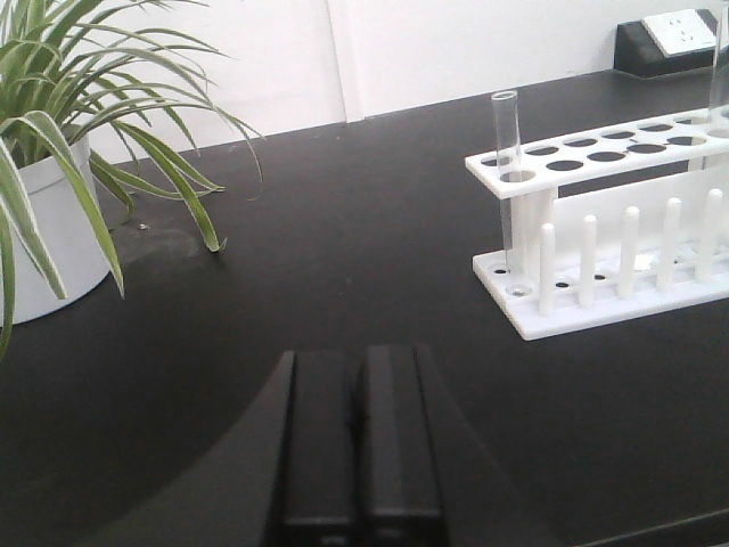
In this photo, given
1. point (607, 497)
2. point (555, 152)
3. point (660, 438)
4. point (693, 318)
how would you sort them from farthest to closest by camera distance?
point (555, 152), point (693, 318), point (660, 438), point (607, 497)

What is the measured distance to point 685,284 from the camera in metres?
0.38

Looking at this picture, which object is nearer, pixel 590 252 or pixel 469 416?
pixel 469 416

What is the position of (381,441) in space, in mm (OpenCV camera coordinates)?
(4, 29, 84)

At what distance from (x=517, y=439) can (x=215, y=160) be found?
0.64 metres

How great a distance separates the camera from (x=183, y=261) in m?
0.54

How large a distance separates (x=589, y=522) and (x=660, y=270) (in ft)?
0.65

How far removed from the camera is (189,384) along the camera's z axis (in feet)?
1.24

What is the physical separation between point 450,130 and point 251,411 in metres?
0.73

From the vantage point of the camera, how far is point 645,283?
0.39 metres

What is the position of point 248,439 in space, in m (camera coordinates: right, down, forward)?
(-0.016, 0.028, 0.084)

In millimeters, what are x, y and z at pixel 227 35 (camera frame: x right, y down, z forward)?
(-185, -313, 820)

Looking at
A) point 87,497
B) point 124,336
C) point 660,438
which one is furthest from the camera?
point 124,336

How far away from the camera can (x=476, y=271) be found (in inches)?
17.45

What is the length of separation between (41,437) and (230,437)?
1.093ft

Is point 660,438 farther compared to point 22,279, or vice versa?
point 22,279

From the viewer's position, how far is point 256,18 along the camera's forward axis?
81.5 cm

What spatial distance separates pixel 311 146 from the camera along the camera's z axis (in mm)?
807

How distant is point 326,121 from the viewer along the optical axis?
2.957 feet

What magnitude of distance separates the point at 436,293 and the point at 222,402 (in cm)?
17.5

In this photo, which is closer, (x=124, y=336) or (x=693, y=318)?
(x=693, y=318)

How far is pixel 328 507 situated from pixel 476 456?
2.2 cm

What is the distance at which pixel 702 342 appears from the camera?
33.8cm
